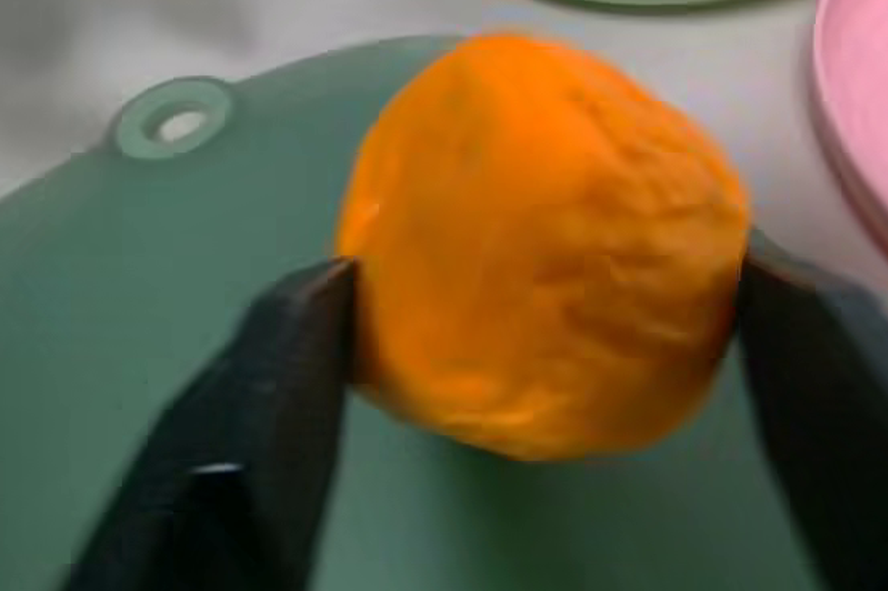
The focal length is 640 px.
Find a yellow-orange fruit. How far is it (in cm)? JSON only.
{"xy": [543, 225], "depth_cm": 7.5}
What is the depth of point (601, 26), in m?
0.204
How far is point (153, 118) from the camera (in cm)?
18.9
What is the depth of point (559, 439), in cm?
8.1
